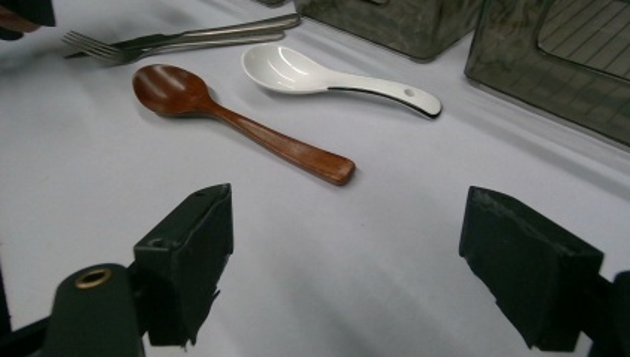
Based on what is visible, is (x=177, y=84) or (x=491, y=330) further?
(x=177, y=84)

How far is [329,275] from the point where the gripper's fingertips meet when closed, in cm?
4.3

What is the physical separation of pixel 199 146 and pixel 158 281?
152 mm

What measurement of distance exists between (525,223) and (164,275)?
77 millimetres

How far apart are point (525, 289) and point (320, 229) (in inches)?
3.66

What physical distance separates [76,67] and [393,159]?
30.7 cm

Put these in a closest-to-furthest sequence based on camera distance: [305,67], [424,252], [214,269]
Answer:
1. [214,269]
2. [424,252]
3. [305,67]

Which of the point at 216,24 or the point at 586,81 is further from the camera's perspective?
the point at 216,24

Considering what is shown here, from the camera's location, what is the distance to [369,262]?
5.45 inches

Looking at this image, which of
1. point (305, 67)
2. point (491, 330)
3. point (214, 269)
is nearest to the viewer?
point (214, 269)

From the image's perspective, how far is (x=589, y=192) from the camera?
5.73 inches

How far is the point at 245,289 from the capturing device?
0.453 feet

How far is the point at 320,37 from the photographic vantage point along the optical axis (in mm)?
267

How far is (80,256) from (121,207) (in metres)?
0.031

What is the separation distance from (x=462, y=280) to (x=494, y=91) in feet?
0.404

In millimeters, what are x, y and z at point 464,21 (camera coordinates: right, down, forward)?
(105, -110, 225)

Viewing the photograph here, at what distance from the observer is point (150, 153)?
20.5 cm

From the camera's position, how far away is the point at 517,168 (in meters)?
0.159

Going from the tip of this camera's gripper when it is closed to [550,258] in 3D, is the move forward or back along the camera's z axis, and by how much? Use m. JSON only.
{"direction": "back", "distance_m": 0.049}

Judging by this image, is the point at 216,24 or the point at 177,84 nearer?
the point at 177,84

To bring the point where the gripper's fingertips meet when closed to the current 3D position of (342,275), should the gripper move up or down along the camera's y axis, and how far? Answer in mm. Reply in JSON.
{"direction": "down", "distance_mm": 35}

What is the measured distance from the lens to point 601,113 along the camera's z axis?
0.156 metres

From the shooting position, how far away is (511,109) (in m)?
0.185

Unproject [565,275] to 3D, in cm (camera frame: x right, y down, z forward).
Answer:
(4.8, 1.9, 6.2)

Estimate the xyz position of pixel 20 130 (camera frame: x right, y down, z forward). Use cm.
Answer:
(-22.6, -3.7, 24.6)

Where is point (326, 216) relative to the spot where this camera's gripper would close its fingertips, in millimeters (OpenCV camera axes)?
(-3, 12, 44)

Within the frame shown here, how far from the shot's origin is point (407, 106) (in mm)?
198
